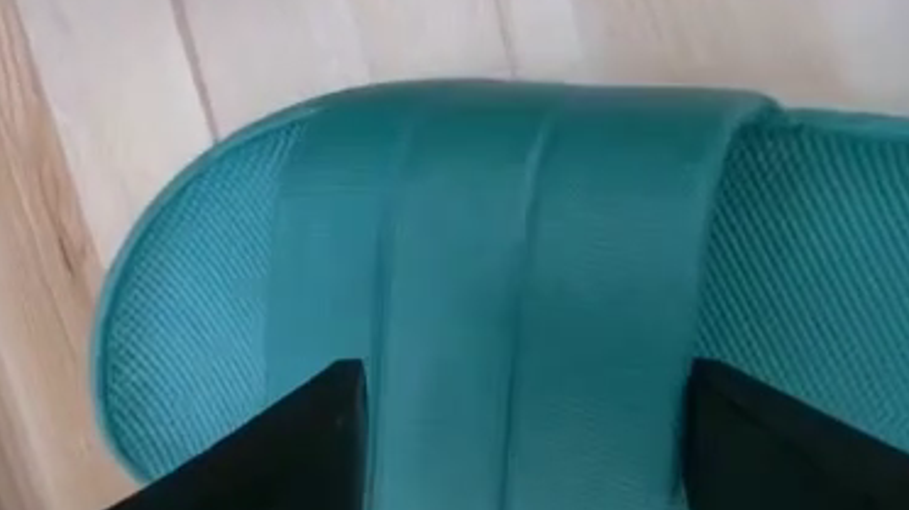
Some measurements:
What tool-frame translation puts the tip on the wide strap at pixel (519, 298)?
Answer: Left 0.1 cm, up 1.2 cm and forward 0.7 cm
